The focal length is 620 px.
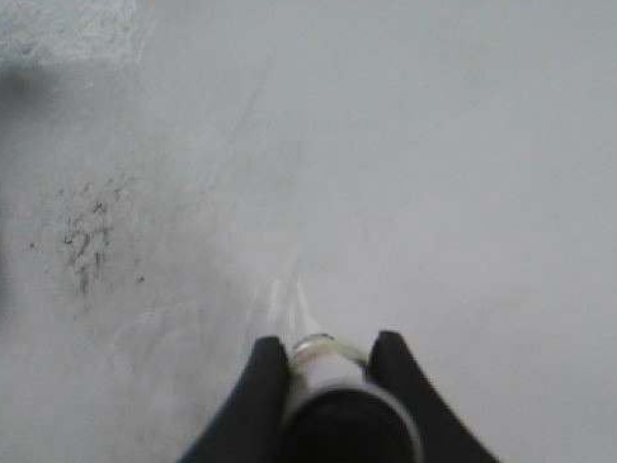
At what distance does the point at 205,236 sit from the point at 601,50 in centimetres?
15.3

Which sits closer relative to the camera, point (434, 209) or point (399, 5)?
point (434, 209)

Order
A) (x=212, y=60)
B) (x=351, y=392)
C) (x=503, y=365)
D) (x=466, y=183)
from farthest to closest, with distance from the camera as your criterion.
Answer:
(x=212, y=60) > (x=466, y=183) > (x=503, y=365) > (x=351, y=392)

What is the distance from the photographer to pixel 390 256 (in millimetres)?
204

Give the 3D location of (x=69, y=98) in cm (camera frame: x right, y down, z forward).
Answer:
(-11.7, -6.6, 30.9)

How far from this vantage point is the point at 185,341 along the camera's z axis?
0.723 feet

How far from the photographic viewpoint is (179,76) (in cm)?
28.4

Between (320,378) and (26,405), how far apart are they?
0.582 feet

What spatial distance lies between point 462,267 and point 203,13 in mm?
185

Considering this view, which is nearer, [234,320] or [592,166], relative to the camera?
[592,166]

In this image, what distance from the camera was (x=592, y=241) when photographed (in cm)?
17.9

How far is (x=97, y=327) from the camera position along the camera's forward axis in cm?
23.7

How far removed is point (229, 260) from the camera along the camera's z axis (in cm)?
22.9

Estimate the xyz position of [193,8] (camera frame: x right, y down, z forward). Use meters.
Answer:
(-0.056, -0.109, 0.303)

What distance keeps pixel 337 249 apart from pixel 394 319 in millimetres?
33

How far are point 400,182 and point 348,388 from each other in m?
0.14

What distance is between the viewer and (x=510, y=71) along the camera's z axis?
21.4 centimetres

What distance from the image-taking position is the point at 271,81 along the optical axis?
260 mm

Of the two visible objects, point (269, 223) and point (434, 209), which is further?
point (269, 223)

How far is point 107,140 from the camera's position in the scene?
283mm

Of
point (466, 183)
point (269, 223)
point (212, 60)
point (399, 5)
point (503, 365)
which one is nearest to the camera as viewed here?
point (503, 365)

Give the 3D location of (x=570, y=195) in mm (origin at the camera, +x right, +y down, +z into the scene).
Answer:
(79, -11, 187)

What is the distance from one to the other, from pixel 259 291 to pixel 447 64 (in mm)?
108
